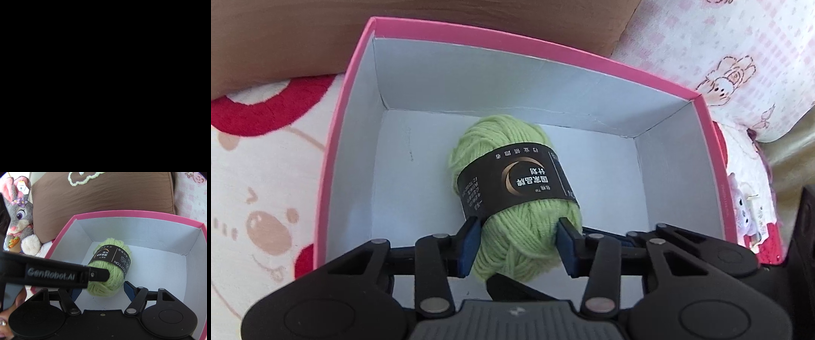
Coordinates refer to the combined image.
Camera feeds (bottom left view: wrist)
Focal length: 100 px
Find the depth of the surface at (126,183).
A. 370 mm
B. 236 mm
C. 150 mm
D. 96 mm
C. 150 mm
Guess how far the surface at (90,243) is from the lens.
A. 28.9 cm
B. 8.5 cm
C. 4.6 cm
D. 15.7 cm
A. 28.9 cm
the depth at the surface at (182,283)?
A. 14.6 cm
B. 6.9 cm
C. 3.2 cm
A. 14.6 cm
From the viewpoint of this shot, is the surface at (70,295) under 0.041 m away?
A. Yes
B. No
B. No
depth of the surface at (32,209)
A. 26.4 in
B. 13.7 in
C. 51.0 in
B. 13.7 in
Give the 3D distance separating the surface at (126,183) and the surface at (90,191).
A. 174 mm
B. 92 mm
B. 92 mm
